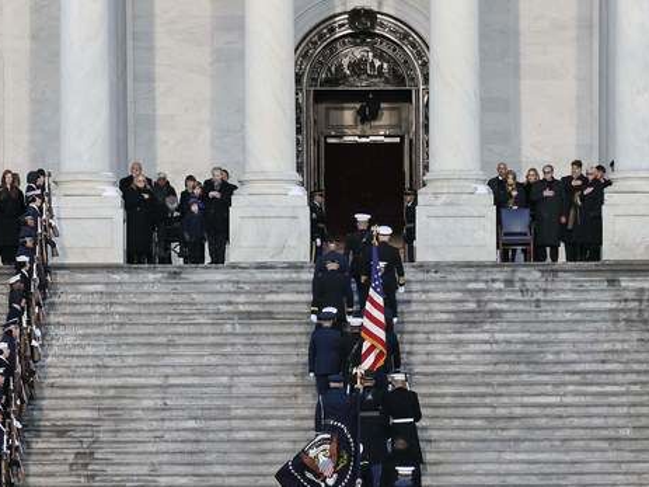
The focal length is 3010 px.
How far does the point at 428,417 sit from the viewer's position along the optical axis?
154 feet

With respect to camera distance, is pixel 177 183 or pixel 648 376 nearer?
pixel 648 376

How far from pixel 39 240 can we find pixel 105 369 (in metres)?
3.85

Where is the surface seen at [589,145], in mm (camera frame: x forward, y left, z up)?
(61826, -5445, 2017)

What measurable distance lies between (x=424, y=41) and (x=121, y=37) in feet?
22.3

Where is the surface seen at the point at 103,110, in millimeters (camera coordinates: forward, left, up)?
(55635, 4090, 2459)

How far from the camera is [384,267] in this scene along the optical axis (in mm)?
49118

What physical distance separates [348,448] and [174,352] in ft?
27.2

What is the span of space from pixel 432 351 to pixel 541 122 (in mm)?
13861

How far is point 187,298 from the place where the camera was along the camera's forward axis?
5090 cm

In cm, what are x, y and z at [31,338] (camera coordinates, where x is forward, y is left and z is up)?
(4855, 472, -154)

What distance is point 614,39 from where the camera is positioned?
56263mm

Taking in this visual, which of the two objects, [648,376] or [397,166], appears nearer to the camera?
[648,376]

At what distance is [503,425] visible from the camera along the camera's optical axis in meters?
46.8

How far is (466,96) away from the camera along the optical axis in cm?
5551

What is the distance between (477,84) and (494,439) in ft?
36.0

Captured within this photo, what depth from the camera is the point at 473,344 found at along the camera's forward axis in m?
49.3

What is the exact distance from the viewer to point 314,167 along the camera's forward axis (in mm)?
62974

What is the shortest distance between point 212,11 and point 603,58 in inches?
323

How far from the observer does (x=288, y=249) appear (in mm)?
54478

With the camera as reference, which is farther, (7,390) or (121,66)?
(121,66)
